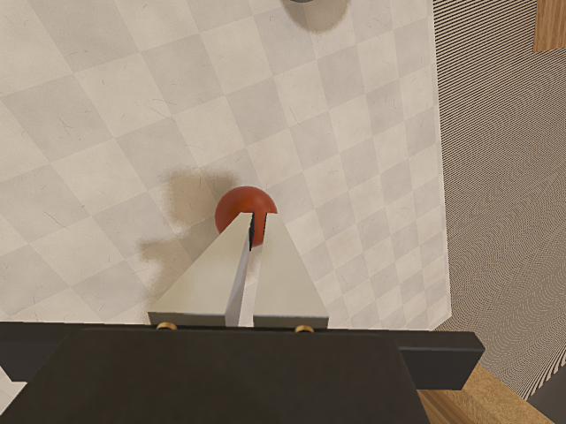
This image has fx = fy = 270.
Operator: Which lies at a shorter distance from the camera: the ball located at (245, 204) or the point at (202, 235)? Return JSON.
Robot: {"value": "ball located at (245, 204)"}
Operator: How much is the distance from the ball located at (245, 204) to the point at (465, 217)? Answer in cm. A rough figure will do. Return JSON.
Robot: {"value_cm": 189}
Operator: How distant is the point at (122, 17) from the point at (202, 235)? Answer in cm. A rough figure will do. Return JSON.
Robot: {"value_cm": 18}
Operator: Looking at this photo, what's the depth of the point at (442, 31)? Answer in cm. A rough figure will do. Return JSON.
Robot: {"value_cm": 118}
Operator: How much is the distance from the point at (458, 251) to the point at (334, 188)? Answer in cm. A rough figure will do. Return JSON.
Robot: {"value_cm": 186}
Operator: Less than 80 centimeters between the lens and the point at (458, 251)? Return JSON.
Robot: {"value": false}
